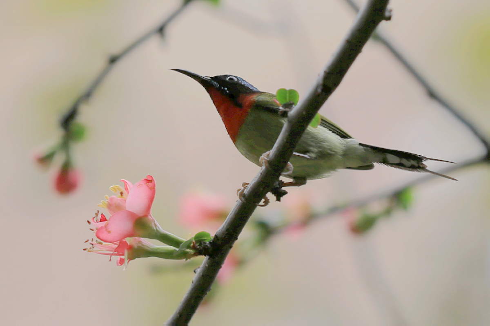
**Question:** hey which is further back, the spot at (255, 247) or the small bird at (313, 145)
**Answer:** the spot at (255, 247)

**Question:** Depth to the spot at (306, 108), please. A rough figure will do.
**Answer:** 0.13 metres

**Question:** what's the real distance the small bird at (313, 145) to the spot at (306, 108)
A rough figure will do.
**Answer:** 0.06 metres

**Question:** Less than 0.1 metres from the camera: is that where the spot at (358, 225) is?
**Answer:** no

